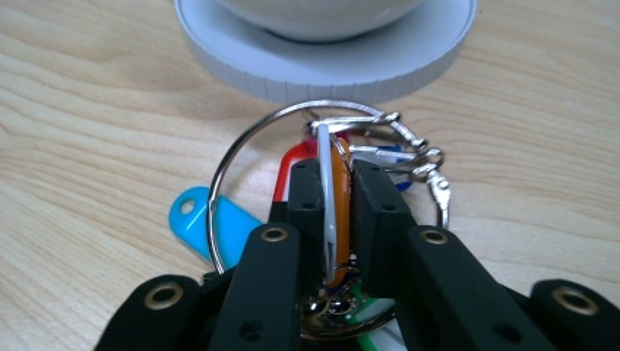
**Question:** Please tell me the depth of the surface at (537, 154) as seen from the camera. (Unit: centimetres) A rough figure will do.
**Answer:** Depth: 14 cm.

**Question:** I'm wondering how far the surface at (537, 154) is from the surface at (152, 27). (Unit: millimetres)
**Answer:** Looks like 211 mm.

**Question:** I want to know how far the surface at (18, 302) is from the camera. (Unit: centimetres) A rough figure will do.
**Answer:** It's about 11 cm away.

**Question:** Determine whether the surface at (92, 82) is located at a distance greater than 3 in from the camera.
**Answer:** yes

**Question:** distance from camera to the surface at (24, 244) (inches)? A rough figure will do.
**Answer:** Somewhere near 5 in.

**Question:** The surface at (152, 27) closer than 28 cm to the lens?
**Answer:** yes

